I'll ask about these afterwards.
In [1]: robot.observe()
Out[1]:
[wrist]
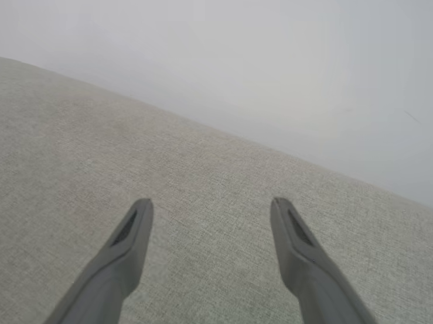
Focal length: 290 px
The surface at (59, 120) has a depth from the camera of 31.1 cm.
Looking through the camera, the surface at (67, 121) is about 31.3 cm away.
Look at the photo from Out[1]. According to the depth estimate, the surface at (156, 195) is 23.8 cm from the camera.
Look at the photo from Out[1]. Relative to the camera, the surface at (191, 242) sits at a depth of 20.8 cm.
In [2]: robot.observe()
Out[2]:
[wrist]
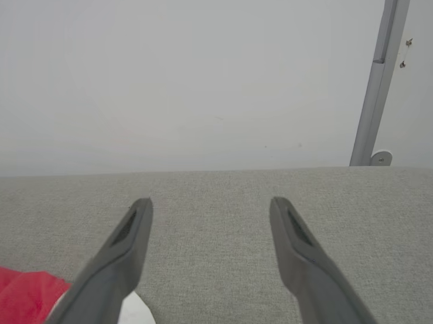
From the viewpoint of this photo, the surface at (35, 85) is 49.4 cm away.
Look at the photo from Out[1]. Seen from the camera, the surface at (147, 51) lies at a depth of 46.4 cm.
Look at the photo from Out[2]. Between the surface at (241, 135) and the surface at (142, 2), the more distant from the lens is the surface at (241, 135).
